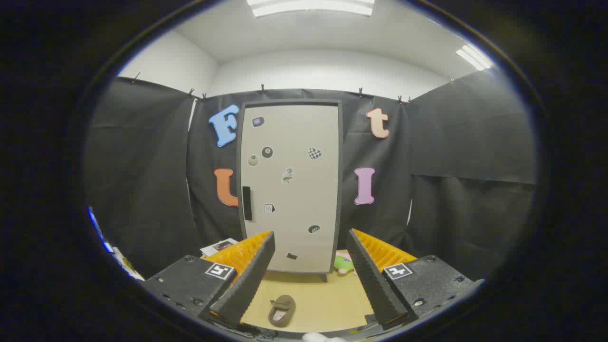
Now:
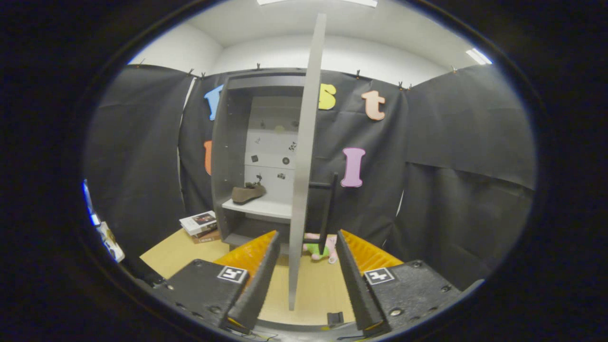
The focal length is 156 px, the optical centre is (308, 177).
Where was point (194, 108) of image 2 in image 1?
[199, 133]
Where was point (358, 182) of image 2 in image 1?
[370, 199]
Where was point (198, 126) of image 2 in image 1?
[206, 153]
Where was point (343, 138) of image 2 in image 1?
[353, 159]
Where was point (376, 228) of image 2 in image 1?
[390, 237]
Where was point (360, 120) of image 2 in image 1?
[367, 140]
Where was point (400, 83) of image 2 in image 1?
[399, 97]
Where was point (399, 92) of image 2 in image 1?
[399, 106]
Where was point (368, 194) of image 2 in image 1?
[380, 208]
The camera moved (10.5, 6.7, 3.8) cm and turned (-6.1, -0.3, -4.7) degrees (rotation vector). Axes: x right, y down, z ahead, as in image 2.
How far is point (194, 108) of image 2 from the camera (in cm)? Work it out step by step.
In image 1: (199, 133)
Lens distortion: too large to triangulate
Estimated depth ~ 92.3 cm
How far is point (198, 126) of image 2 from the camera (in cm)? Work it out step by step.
In image 1: (206, 153)
Lens distortion: too large to triangulate
Estimated depth ~ 96.0 cm
